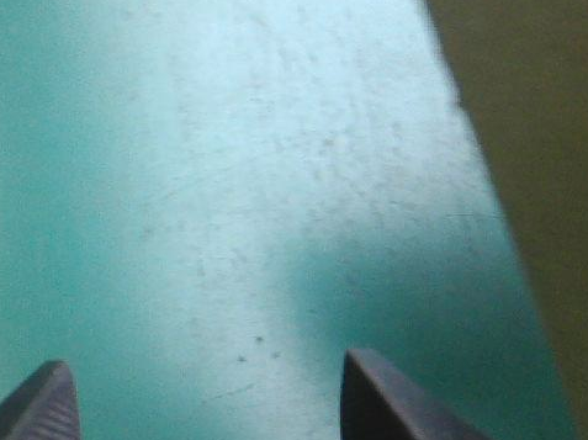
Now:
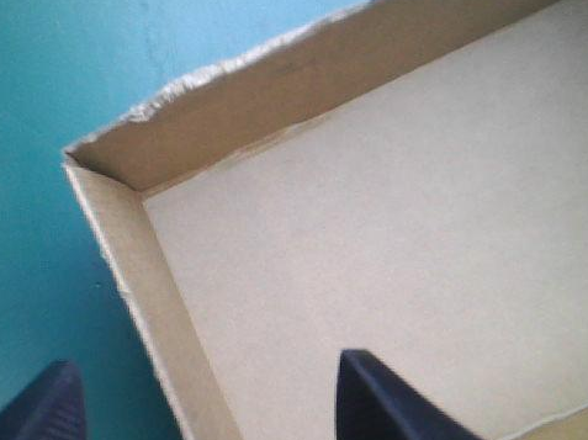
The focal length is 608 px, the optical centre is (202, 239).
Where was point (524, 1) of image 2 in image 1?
out of view
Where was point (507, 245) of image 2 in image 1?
out of view
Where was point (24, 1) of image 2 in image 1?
out of view
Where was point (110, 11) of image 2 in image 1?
out of view
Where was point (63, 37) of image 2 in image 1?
out of view
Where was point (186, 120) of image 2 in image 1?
out of view
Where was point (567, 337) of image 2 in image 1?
out of view
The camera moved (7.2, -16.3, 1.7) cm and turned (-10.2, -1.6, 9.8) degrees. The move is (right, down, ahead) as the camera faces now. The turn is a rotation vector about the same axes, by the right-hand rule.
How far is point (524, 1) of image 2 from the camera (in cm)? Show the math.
In image 1: out of view, so can't triangulate
Estimated depth: about 27.5 cm
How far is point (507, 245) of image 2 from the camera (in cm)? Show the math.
In image 1: out of view, so can't triangulate
Estimated depth: about 29.5 cm
